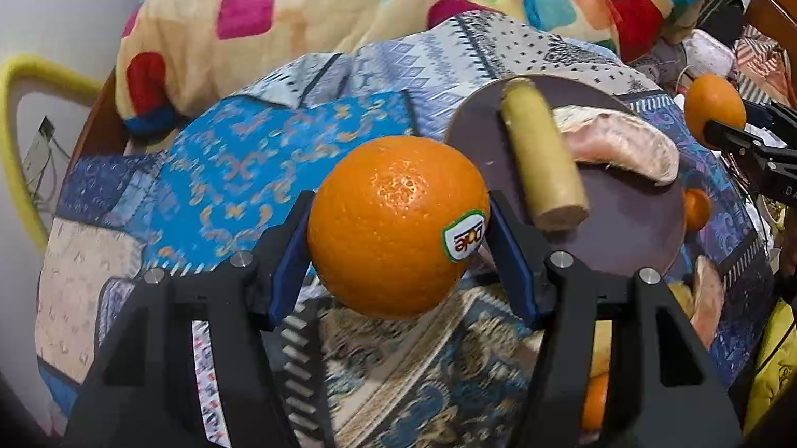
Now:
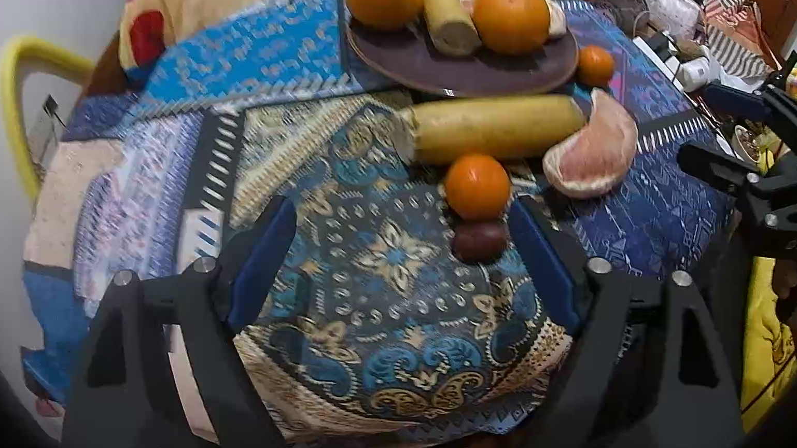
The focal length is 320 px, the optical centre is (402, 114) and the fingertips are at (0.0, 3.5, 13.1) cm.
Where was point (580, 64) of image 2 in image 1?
[687, 225]
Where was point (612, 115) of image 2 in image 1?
[710, 288]
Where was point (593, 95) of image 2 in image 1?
[699, 269]
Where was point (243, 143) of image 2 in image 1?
[325, 362]
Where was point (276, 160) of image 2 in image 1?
[378, 387]
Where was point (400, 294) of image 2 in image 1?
out of view
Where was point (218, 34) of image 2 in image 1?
[242, 146]
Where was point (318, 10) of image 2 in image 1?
[378, 117]
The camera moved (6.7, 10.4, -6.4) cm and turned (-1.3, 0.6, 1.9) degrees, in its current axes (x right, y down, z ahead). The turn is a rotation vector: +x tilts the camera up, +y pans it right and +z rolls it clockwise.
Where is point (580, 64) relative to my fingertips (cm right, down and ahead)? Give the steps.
Match in image 1: (687, 225)
Lens distortion: too large to triangulate
Depth ≈ 22.8 cm
Right of the camera ≈ 14.4 cm
Down from the camera ≈ -4.1 cm
From the fingertips = (right, down, depth) - fingertips = (14.4, -4.1, 22.8) - (0.0, 3.5, 13.1) = (14.4, -7.6, 9.7) cm
Is that point where the fingertips would close? no
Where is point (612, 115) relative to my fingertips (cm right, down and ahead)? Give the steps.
Match in image 1: (710, 288)
Lens distortion: too large to triangulate
Depth ≈ 17.4 cm
Right of the camera ≈ 13.5 cm
Down from the camera ≈ 0.0 cm
From the fingertips = (right, down, depth) - fingertips = (13.5, 0.0, 17.4) - (0.0, 3.5, 13.1) = (13.5, -3.5, 4.3) cm
Is that point where the fingertips would close? no
